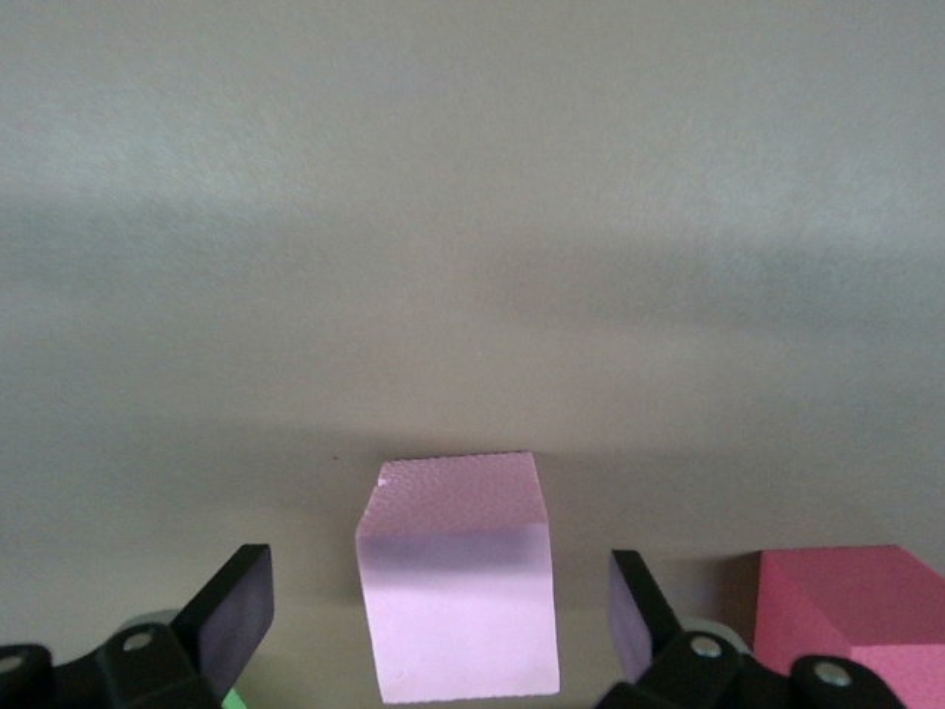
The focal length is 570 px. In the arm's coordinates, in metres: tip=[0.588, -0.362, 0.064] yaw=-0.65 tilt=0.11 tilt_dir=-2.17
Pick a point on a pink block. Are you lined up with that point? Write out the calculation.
Pink block: at (454, 542)
Where the gripper would land: (442, 565)
Gap right in the image ≈ 0.004 m
Gap up in the image ≈ 0.007 m
Image right, in the arm's axes = (cos(yaw), sin(yaw)) = (cos(-0.65), sin(-0.65)) = (0.796, -0.605)
Image up, in the arm's axes = (-sin(yaw), cos(yaw)) = (0.605, 0.796)
Move = gap right × image right + gap up × image up = 0.004 × (0.796, -0.605) + 0.007 × (0.605, 0.796) = (0.007, 0.003) m
Goal = tip + move = (0.588, -0.362) + (0.007, 0.003) = (0.595, -0.359) m
Length of the move = √(0.007² + 0.003²) = 0.008 m
Lined up (within 0.02 m)? 0.008 < 0.02, so yes
